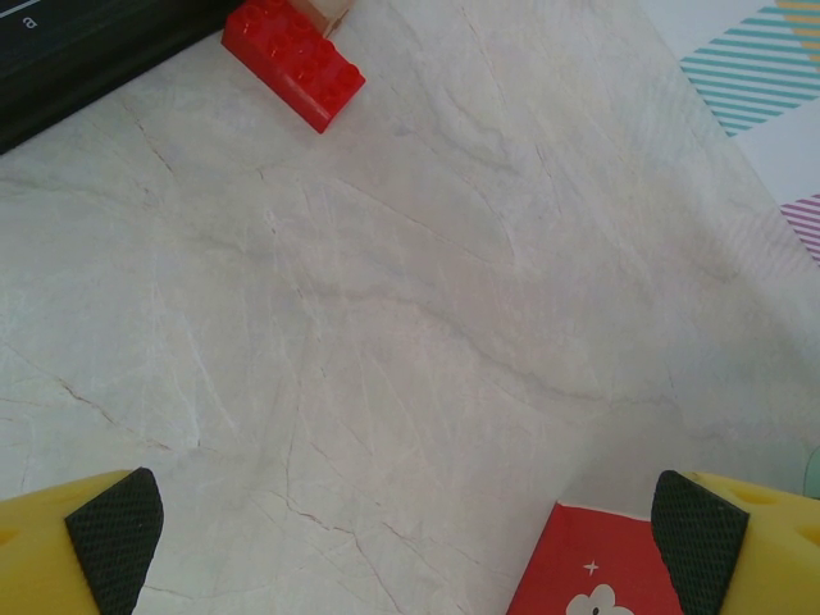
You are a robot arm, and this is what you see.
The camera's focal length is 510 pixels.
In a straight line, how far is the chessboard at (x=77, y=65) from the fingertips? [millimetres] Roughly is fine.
205 millimeters.
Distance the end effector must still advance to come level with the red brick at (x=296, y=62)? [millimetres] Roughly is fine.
201 millimeters.
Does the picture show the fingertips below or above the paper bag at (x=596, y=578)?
Above.
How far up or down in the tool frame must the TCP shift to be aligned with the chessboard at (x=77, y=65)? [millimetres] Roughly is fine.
72 millimeters up.
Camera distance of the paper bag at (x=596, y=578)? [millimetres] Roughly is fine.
237 millimeters.
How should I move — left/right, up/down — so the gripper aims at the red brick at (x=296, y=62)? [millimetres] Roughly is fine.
51 millimeters to the left, 74 millimeters up.
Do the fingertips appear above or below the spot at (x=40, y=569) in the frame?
Above.
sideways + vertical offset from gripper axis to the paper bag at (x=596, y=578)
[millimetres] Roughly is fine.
92 millimeters to the right, 147 millimeters down.
